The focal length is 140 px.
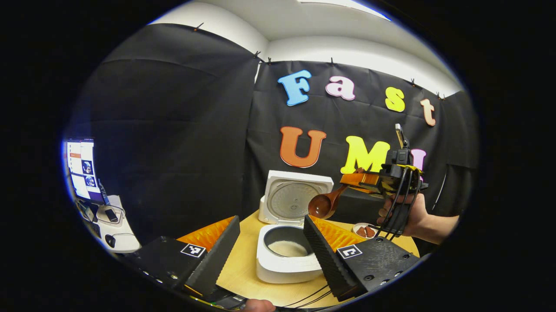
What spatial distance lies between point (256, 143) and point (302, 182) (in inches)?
25.55

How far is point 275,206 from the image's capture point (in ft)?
1.54

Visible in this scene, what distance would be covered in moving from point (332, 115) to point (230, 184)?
899mm

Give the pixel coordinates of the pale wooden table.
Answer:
(237,268)

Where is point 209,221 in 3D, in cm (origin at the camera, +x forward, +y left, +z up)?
(79.9, 47.5, -50.2)

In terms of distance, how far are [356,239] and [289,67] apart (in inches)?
49.72

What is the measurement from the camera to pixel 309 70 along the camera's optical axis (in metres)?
0.87

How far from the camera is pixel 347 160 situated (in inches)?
32.65

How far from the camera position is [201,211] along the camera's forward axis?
75.0 cm

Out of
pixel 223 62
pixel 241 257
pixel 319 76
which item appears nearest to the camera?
pixel 241 257

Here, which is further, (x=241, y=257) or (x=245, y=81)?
(x=245, y=81)

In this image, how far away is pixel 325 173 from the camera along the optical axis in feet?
2.87

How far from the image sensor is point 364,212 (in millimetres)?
757

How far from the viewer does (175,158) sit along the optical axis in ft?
1.94

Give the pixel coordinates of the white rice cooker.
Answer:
(284, 255)

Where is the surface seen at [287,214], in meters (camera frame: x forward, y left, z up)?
(0.487, -0.042, -0.239)

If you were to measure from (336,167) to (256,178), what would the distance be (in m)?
0.58

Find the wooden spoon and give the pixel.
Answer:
[323, 204]

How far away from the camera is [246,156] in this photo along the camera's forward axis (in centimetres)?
102.1

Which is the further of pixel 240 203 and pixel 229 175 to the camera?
pixel 240 203
